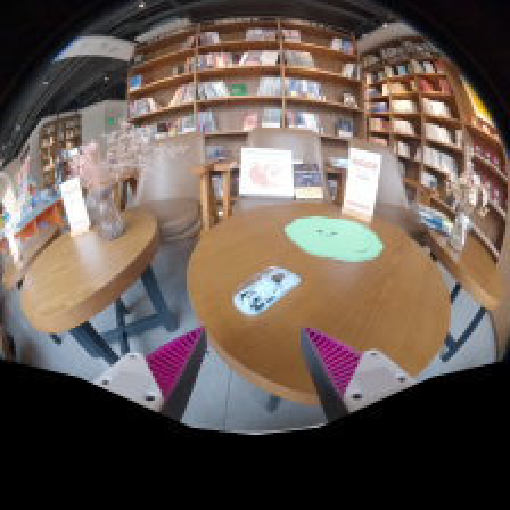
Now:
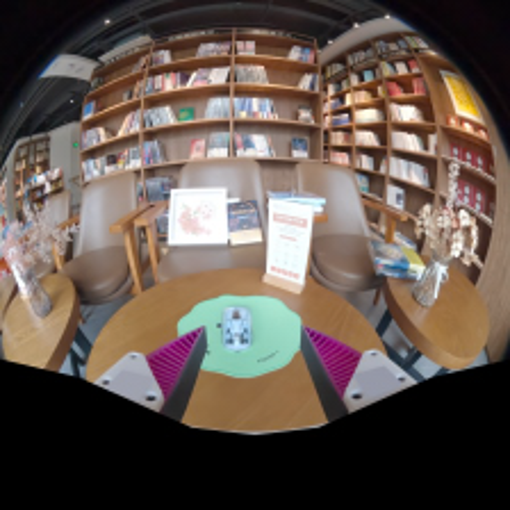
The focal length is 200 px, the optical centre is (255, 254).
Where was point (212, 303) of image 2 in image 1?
[307, 220]
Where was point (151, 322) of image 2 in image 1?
[257, 228]
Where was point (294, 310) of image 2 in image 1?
[370, 229]
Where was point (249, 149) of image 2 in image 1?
[300, 125]
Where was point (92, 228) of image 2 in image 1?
[153, 180]
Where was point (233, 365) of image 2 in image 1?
[339, 253]
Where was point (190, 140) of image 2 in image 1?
[242, 113]
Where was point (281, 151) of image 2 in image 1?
[328, 130]
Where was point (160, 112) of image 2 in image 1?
[214, 86]
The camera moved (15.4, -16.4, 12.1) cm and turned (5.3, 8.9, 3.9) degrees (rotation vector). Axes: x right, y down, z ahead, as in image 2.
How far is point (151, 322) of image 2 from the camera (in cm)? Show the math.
Match in image 1: (257, 228)
Lens distortion: too large to triangulate
Depth ≈ 37.6 cm
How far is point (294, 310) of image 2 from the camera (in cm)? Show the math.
Match in image 1: (370, 229)
Lens distortion: too large to triangulate
Depth ≈ 42.6 cm
